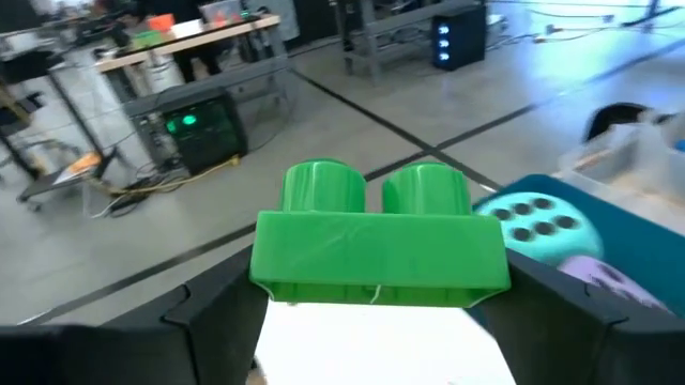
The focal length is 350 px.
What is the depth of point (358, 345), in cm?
25.2
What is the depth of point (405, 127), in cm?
258.1
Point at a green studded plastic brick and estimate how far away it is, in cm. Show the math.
Location: (410, 256)
Opposite edges: (257, 229), (501, 237)
Size in pixels = sqrt((501 - 257)^2 + (237 - 229)^2) = 244 px
Real size: about 6.0 cm
Distance = focal length * real size / size in pixels = 350 * 6.0 / 244 = 8.6 cm
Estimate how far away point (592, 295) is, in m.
0.07
